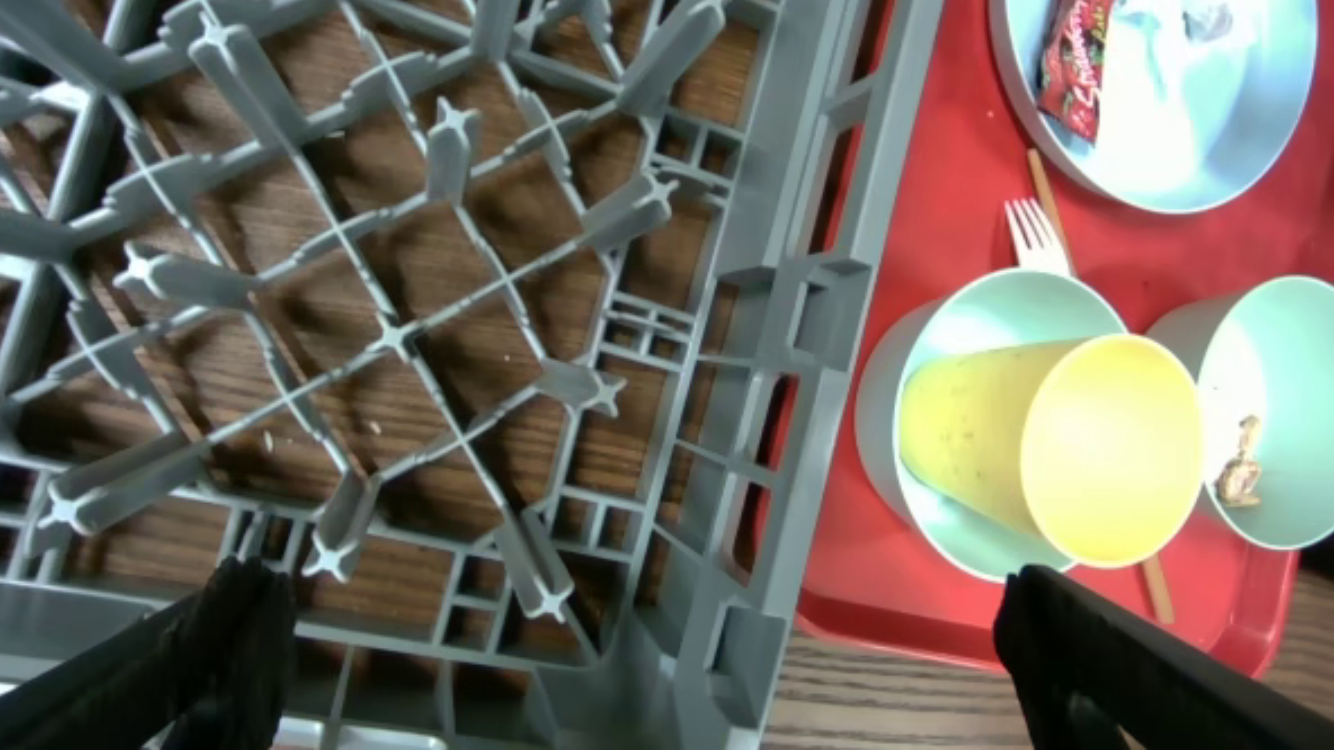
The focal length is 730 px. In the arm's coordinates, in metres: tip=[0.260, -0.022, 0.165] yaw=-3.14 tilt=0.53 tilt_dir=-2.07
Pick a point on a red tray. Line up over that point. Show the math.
Red tray: pixel (886, 600)
Going straight down, the gripper lands at: (512, 441)
Error right in the image ≈ 0.161 m
Error up in the image ≈ -0.073 m
Image right, in the arm's axes = (cos(yaw), sin(yaw)) = (cos(-3.14), sin(-3.14)) = (-1.000, -0.002)
Image up, in the arm's axes = (-sin(yaw), cos(yaw)) = (0.002, -1.000)
Move = error right × image right + error up × image up = 0.161 × (-1.000, -0.002) + (-0.073) × (0.002, -1.000) = (-0.161, 0.073) m
Target = tip + move = (0.260, -0.022) + (-0.161, 0.073) = (0.099, 0.051) m
Distance to move = √((-0.161)² + 0.073²) = 0.177 m
Lined up to begin with (within 0.02 m)? 0.177 ≥ 0.02, so no
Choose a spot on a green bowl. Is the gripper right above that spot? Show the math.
Green bowl: pixel (1021, 307)
Going straight down, the gripper lands at: (512, 441)
Error right in the image ≈ 0.200 m
Error up in the image ≈ 0.053 m
Image right, in the arm's axes = (cos(yaw), sin(yaw)) = (cos(-3.14), sin(-3.14)) = (-1.000, -0.002)
Image up, in the arm's axes = (-sin(yaw), cos(yaw)) = (0.002, -1.000)
Move = error right × image right + error up × image up = 0.200 × (-1.000, -0.002) + 0.053 × (0.002, -1.000) = (-0.200, -0.053) m
Target = tip + move = (0.260, -0.022) + (-0.200, -0.053) = (0.060, -0.075) m
Distance to move = √((-0.200)² + (-0.053)²) = 0.207 m
Lined up (within 0.02 m)? 0.207 ≥ 0.02, so no
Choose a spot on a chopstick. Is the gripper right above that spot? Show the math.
Chopstick: pixel (1168, 606)
Going straight down, the gripper lands at: (512, 441)
Error right in the image ≈ 0.321 m
Error up in the image ≈ -0.090 m
Image right, in the arm's axes = (cos(yaw), sin(yaw)) = (cos(-3.14), sin(-3.14)) = (-1.000, -0.002)
Image up, in the arm's axes = (-sin(yaw), cos(yaw)) = (0.002, -1.000)
Move = error right × image right + error up × image up = 0.321 × (-1.000, -0.002) + (-0.090) × (0.002, -1.000) = (-0.321, 0.089) m
Target = tip + move = (0.260, -0.022) + (-0.321, 0.089) = (-0.061, 0.067) m
Distance to move = √((-0.321)² + 0.089²) = 0.333 m
Lined up (within 0.02 m)? 0.333 ≥ 0.02, so no
